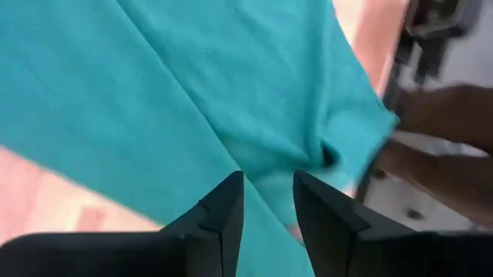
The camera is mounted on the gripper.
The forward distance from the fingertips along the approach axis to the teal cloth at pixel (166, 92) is 0.078 metres.
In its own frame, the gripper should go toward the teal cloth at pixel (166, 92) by 0.068 metres to the left and 0.027 metres up.
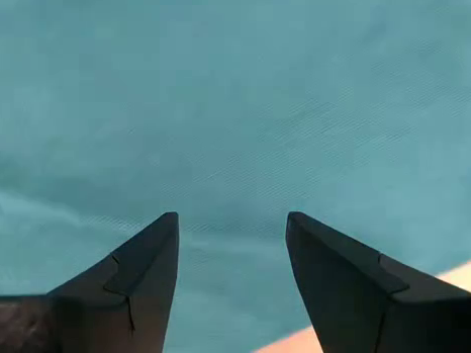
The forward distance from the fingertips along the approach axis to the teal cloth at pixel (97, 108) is 0.070 metres.
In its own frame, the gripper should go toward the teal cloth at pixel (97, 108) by 0.066 metres to the left and 0.028 metres up.
